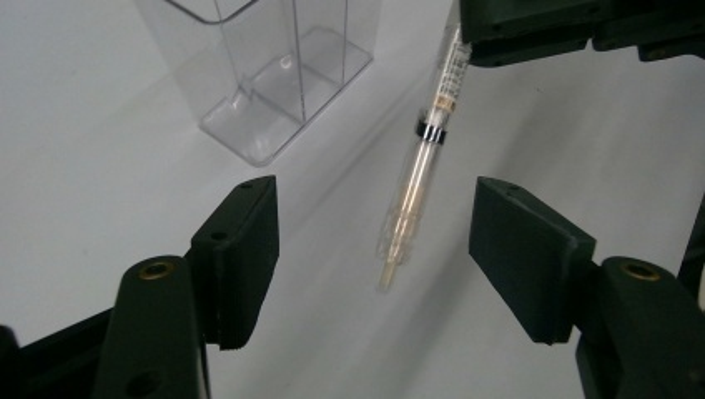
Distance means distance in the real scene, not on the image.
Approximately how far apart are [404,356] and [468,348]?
33 mm

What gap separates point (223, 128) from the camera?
208 millimetres

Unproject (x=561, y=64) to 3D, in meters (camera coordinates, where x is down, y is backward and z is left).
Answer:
(-0.108, -0.285, -0.165)

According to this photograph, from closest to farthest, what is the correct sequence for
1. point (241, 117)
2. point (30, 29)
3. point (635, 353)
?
1. point (635, 353)
2. point (241, 117)
3. point (30, 29)

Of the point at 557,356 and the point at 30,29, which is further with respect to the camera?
the point at 30,29

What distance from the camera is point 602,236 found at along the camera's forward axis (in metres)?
0.22

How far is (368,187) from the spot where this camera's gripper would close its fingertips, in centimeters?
11.3

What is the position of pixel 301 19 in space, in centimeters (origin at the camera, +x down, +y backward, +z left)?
(-8.6, -17.0, 2.4)

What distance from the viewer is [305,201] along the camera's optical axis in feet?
0.71

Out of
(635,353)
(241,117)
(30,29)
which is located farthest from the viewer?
(30,29)

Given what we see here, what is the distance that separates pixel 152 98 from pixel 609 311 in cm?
27.3

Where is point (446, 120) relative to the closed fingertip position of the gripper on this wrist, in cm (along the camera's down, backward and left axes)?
(-3.0, -1.5, -2.3)

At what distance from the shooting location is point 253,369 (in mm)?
174

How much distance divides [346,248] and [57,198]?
0.17 meters

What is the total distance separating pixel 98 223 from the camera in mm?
203

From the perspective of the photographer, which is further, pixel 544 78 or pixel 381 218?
pixel 544 78

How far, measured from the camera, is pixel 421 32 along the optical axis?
0.957 feet

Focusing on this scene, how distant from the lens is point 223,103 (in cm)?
18.0

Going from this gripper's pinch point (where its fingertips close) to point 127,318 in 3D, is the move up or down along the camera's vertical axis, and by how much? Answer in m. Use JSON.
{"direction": "down", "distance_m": 0.017}

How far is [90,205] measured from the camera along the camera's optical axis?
0.681 feet

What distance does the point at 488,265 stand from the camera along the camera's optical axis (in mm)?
99

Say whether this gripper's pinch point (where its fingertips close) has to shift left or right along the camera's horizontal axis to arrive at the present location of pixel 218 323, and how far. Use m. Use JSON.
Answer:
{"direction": "left", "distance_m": 0.038}

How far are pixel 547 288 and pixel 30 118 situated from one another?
0.30 meters

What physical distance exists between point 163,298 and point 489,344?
0.17 meters

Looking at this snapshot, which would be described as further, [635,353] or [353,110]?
[353,110]

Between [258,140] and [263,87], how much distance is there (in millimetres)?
37

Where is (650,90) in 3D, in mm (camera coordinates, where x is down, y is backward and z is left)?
(-84, -276, -230)
